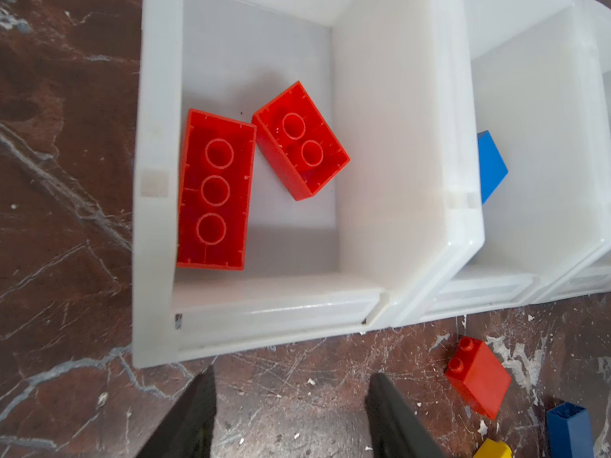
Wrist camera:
In the image, which vertical direction moves the gripper toward the red lego near x=301, y=148?
up
To open up space between the gripper and the blue oblong plastic brick near x=568, y=418, which way should the gripper move sideways?
left
What should the robot do to move the blue oblong plastic brick near x=568, y=418 to where the red lego near x=301, y=148 is? Give the distances along the camera's left/right, up/down and forward/back.
21.1 centimeters to the left, 18.3 centimeters up, 8.7 centimeters back
